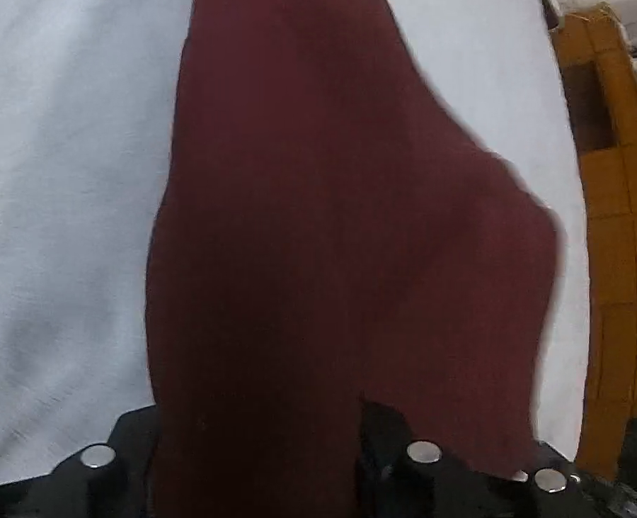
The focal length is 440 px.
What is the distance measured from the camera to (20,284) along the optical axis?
10.0 cm

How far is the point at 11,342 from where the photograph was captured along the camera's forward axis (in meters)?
0.10

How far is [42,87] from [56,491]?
0.364 ft

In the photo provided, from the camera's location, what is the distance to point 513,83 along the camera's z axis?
530mm

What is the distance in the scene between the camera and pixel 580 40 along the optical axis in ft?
6.17

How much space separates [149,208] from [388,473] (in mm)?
104

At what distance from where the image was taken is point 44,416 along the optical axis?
10.2cm

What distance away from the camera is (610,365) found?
4.932 feet

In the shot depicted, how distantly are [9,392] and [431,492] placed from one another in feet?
0.36

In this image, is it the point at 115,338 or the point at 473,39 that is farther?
the point at 473,39

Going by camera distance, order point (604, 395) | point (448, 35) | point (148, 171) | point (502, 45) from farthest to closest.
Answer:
point (604, 395), point (502, 45), point (448, 35), point (148, 171)

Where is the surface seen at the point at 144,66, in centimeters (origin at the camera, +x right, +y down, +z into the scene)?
(-5.8, -6.7, 13.3)

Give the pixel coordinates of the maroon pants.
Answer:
(316, 204)

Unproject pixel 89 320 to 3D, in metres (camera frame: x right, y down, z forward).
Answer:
(-0.066, 0.018, 0.115)

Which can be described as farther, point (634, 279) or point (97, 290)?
point (634, 279)

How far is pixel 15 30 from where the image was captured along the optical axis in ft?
0.32

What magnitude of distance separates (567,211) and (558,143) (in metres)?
0.14

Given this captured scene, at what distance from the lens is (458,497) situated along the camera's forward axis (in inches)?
2.67
